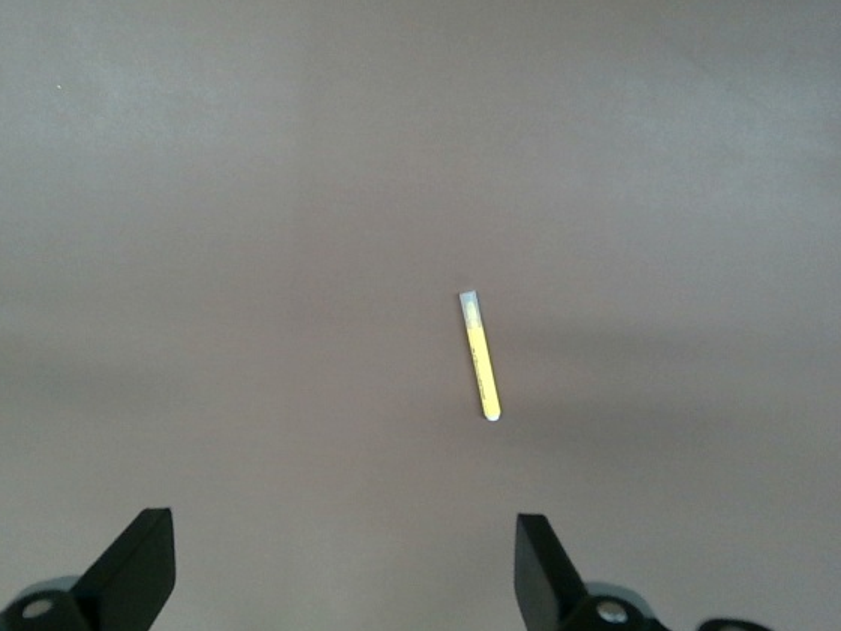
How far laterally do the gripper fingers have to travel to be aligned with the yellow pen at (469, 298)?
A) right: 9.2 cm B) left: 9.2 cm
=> A
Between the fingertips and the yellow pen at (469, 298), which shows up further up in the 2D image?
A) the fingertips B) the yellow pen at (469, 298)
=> B
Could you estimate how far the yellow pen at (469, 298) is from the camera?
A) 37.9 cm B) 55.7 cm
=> B
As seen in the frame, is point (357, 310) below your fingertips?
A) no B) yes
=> A
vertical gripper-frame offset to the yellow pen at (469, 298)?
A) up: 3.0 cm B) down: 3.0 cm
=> A
